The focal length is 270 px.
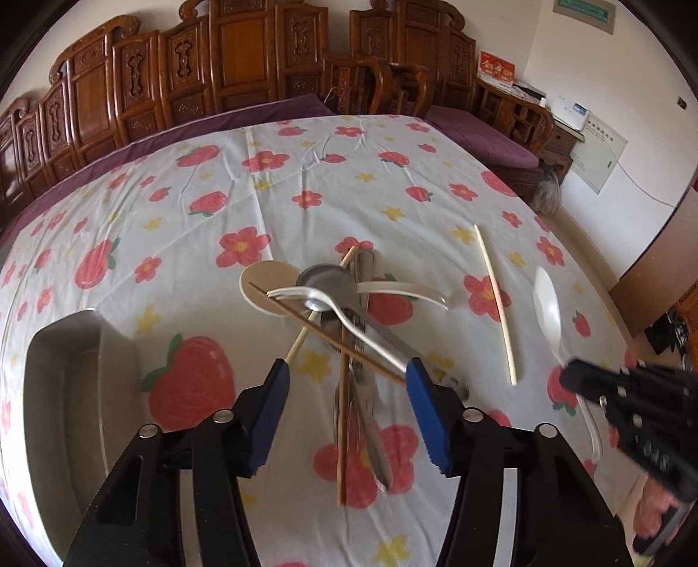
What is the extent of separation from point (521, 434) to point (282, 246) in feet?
0.776

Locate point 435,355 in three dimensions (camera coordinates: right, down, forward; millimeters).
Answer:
(68, 45, 199)

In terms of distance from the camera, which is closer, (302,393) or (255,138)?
(302,393)

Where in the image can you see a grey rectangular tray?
(65, 393)

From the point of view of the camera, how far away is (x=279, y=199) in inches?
11.39

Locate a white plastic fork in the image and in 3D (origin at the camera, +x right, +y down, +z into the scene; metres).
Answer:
(331, 305), at (-0.012, 0.006, 0.192)

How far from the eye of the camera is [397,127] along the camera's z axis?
0.467 meters

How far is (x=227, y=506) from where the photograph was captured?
1.62 inches

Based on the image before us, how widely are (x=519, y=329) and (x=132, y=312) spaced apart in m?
0.368

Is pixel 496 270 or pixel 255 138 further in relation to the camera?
pixel 255 138

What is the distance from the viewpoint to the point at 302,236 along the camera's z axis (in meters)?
0.257

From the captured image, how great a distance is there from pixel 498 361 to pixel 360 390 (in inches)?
4.81

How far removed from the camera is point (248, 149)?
1.191 ft

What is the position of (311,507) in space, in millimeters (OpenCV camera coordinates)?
(-24, 133, 130)

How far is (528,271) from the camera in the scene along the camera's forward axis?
26.5 centimetres

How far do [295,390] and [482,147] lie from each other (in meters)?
0.908

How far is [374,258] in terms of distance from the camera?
0.248 m

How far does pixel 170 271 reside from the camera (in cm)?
22.0

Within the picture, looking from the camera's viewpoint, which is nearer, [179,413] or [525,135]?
[179,413]
